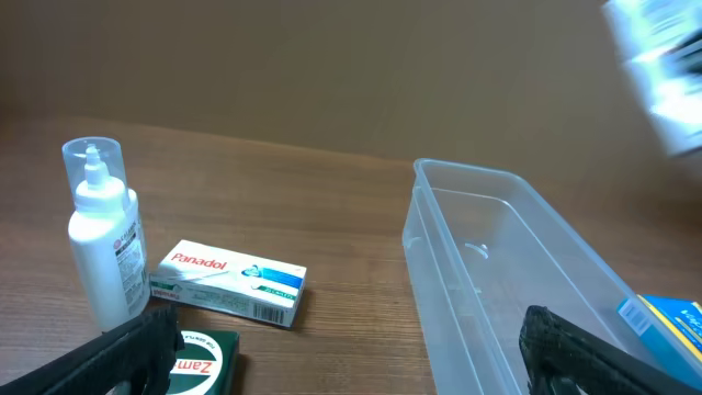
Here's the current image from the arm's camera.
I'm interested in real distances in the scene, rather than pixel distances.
distance between the spot at (x=570, y=173) and the spot at (x=348, y=61): 478 millimeters
nearest to cam (the spot at (x=348, y=61)|the spot at (x=234, y=221)): the spot at (x=234, y=221)
depth order the spot at (x=453, y=158) vs the spot at (x=256, y=359) - farther: the spot at (x=453, y=158)
the spot at (x=570, y=173) range from camera: 682 millimeters
depth at the spot at (x=225, y=66): 535 millimeters
the spot at (x=255, y=156) depth: 551 millimeters
measured distance the spot at (x=256, y=359) to the spot at (x=225, y=66): 436 millimeters
point-to-point distance the spot at (x=255, y=156)–the spot at (x=453, y=158): 348 millimeters
